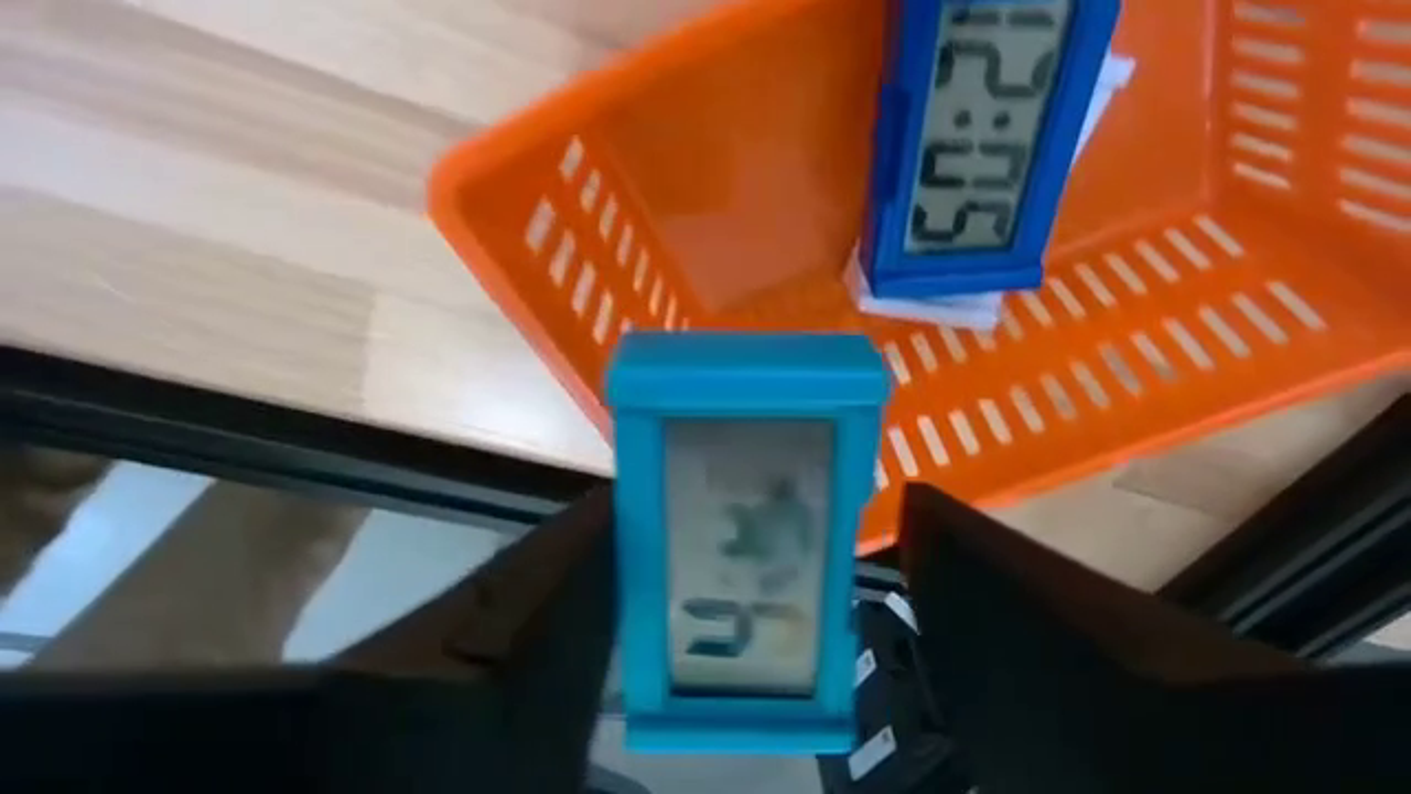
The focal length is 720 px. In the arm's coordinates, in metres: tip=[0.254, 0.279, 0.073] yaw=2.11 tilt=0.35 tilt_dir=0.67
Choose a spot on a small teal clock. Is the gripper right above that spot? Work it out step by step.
Small teal clock: pixel (746, 550)
Spot straight below the gripper: (772, 514)
Gap right in the image ~ -0.006 m
Gap up in the image ~ 0.008 m (as if seen from straight overhead; perspective puts the point's pixel below the landing spot)
Image right, in the arm's axes = (cos(yaw), sin(yaw)) = (cos(2.11), sin(2.11)) = (-0.513, 0.858)
Image up, in the arm's axes = (-sin(yaw), cos(yaw)) = (-0.858, -0.513)
Move = gap right * image right + gap up * image up = -0.006 * (-0.513, 0.858) + 0.008 * (-0.858, -0.513) = (-0.004, -0.009) m
New position = tip + move = (0.254, 0.279) + (-0.004, -0.009) = (0.250, 0.270) m
Distance to move = sqrt((-0.004)**2 + (-0.009)**2) = 0.010 m
Lined up (within 0.02 m)? 0.010 < 0.02, so yes
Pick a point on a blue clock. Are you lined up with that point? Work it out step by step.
Blue clock: pixel (995, 133)
Spot straight below the gripper: (772, 514)
Gap right in the image ~ 0.047 m
Gap up in the image ~ 0.035 m
Image right, in the arm's axes = (cos(yaw), sin(yaw)) = (cos(2.11), sin(2.11)) = (-0.513, 0.858)
Image up, in the arm's axes = (-sin(yaw), cos(yaw)) = (-0.858, -0.513)
Move = gap right * image right + gap up * image up = 0.047 * (-0.513, 0.858) + 0.035 * (-0.858, -0.513) = (-0.054, 0.022) m
New position = tip + move = (0.254, 0.279) + (-0.054, 0.022) = (0.200, 0.301) m
Distance to move = sqrt((-0.054)**2 + 0.022**2) = 0.058 m
Lined up (within 0.02 m)? 0.058 >= 0.02, so no
